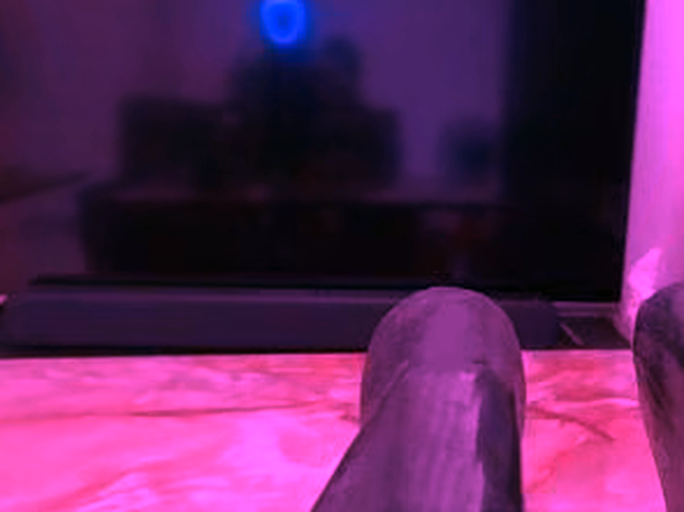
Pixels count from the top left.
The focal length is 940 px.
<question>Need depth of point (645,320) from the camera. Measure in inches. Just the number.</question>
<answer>3.7</answer>
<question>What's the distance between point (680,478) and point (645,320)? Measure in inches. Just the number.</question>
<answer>0.7</answer>
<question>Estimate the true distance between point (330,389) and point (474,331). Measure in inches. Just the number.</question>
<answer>26.3</answer>
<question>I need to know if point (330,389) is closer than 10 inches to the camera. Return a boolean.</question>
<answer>false</answer>
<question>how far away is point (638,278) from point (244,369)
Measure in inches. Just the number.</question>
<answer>33.8</answer>
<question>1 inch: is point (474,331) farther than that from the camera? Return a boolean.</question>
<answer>true</answer>
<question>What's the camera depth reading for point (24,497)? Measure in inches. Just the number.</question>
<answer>22.2</answer>
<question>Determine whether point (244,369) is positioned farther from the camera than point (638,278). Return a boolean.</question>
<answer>false</answer>
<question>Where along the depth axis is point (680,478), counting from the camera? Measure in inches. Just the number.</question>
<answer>3.4</answer>
